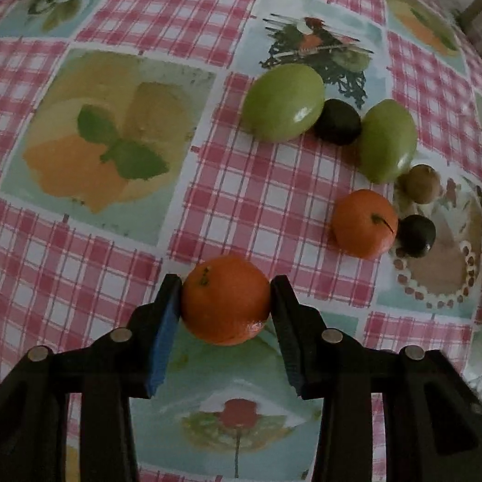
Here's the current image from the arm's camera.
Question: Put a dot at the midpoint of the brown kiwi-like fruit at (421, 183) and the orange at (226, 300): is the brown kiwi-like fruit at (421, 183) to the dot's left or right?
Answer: right

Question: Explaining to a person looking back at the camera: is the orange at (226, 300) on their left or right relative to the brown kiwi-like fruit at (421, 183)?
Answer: right

